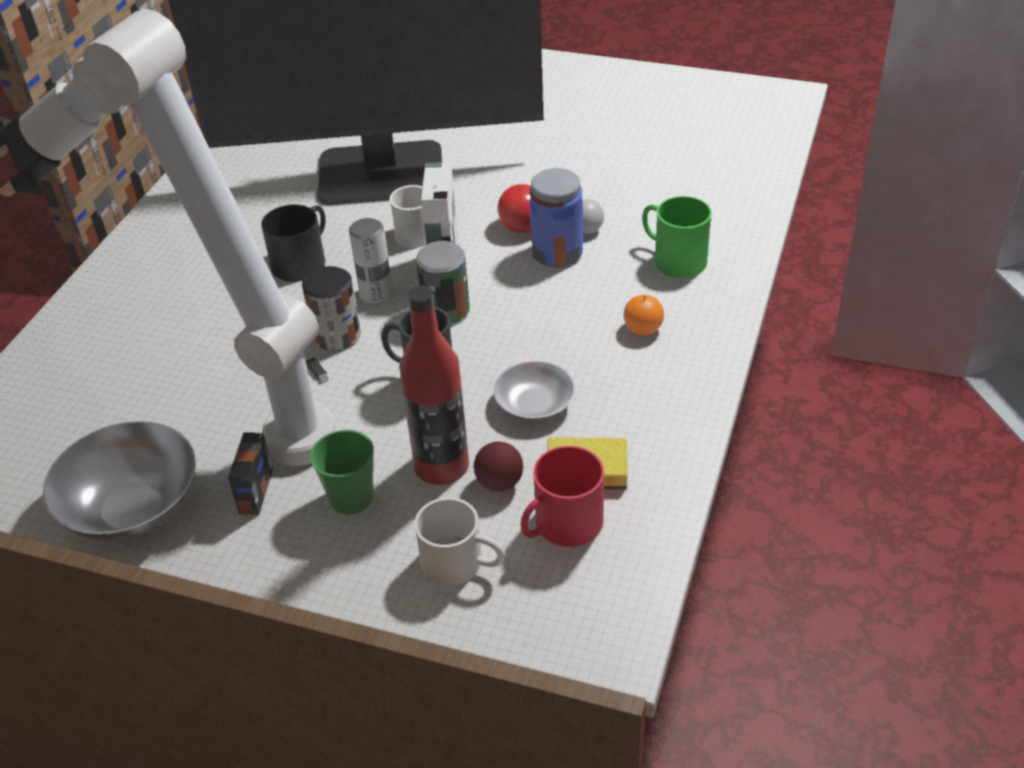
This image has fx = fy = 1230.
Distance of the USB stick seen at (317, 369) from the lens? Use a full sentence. The USB stick seen at (317, 369) sits 1.80 m from the camera.
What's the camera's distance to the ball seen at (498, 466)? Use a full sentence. In this image, the depth of the ball seen at (498, 466) is roughly 1.58 m.
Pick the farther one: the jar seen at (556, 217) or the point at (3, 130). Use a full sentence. Ranking the jar seen at (556, 217) and the point at (3, 130) by depth, the farther comes out as the jar seen at (556, 217).
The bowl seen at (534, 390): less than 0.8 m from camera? no
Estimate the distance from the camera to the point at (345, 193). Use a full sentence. The camera depth at the point at (345, 193) is 2.12 m.
